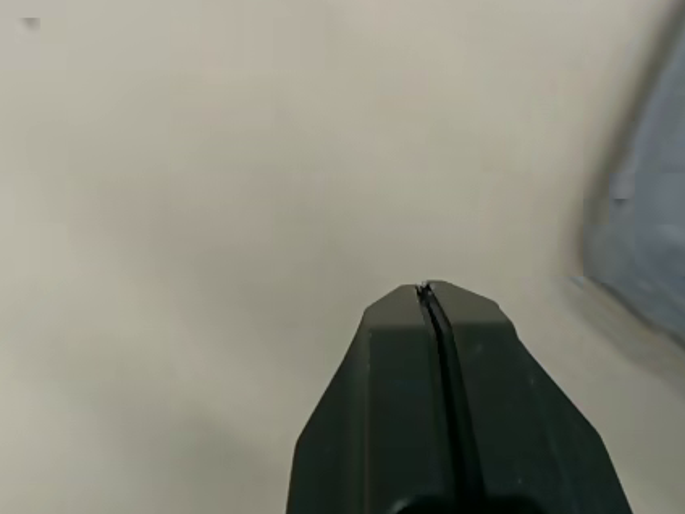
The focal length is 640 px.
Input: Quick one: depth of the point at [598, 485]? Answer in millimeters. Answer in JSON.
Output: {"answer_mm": 59}
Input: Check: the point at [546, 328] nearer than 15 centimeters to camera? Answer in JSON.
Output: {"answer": false}
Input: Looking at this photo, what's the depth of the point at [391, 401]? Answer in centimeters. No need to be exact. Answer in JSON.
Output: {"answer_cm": 6}
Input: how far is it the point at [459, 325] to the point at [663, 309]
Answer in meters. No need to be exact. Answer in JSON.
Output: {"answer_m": 0.15}
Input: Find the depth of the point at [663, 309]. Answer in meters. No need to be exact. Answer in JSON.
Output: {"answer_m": 0.19}
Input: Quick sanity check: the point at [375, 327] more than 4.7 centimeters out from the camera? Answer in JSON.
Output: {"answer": true}
